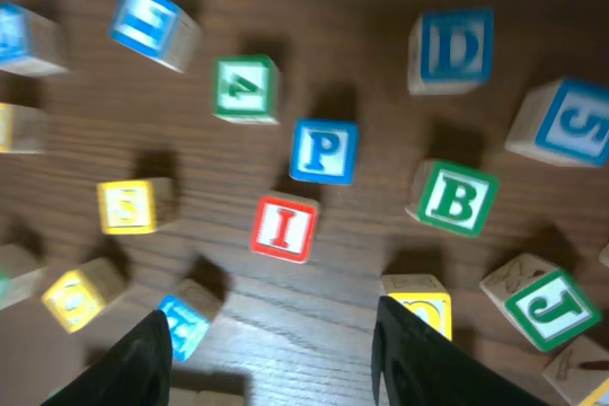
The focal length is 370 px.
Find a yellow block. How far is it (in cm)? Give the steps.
Pixel: (125, 196)
Opposite edges: (125, 180), (129, 233)
Size in the image = √((129 − 125)² + (233 − 180)²) = 53 px
Real size ≈ 3.0 cm
Depth = focal length × real size / size in the image = 370 × 3.0 / 53 = 20.9 cm
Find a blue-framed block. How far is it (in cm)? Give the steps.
Pixel: (326, 137)
Opposite edges: (292, 147), (356, 154)
Size in the image = √((356 − 292)² + (154 − 147)²) = 64 px
Real size ≈ 3.2 cm
Depth = focal length × real size / size in the image = 370 × 3.2 / 64 = 18.5 cm
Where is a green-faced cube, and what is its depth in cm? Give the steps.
Pixel: (453, 191)
Opposite edges: (443, 228), (461, 166)
Size in the image = √((461 − 443)² + (228 − 166)²) = 65 px
Real size ≈ 3.0 cm
Depth = focal length × real size / size in the image = 370 × 3.0 / 65 = 17.1 cm
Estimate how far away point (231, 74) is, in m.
0.187
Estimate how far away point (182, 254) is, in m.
0.236
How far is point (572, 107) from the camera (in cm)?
15.9
